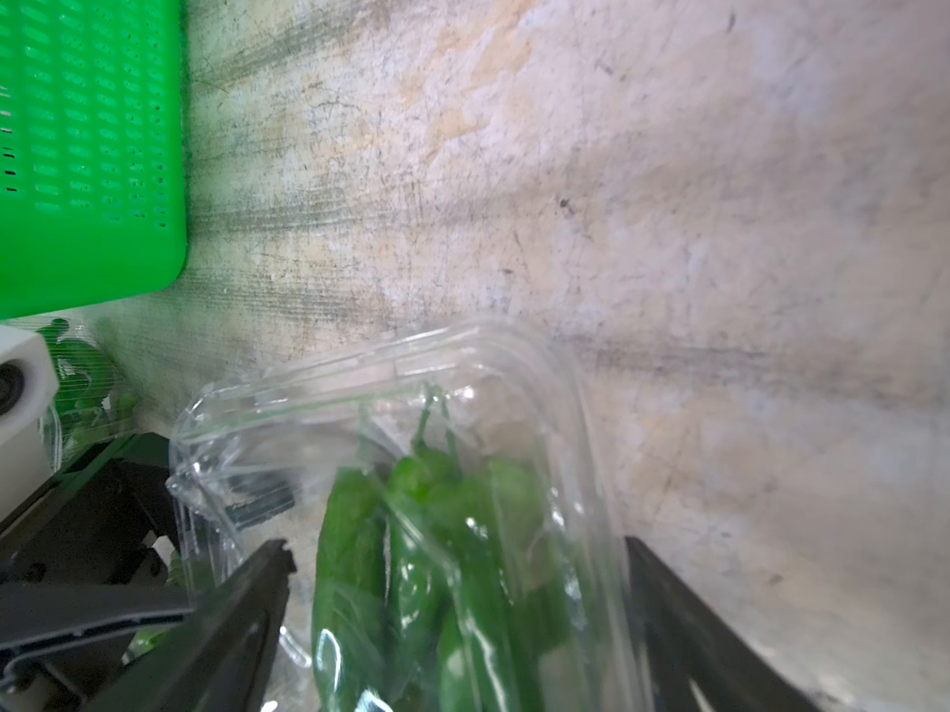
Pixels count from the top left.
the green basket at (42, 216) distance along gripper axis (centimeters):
11.4
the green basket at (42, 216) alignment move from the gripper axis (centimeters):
left by 18.0, then up by 5.6
